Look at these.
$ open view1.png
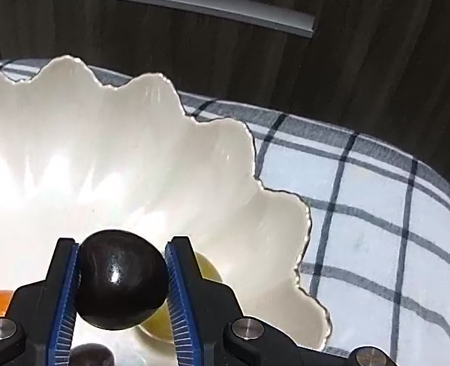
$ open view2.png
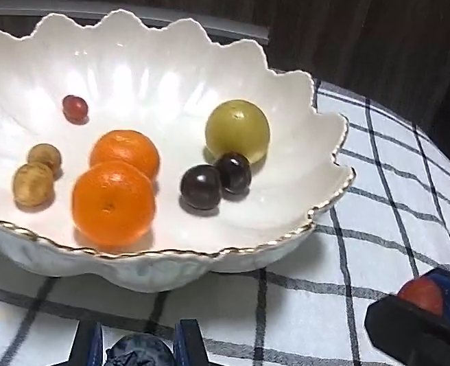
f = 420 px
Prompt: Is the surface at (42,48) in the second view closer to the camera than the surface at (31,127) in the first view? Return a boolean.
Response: false

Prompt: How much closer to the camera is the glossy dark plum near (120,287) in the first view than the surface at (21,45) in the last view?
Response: 0.197 m

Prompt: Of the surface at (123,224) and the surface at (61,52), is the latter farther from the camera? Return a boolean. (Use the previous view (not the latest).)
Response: true

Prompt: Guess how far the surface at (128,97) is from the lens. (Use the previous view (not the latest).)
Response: 0.255 m

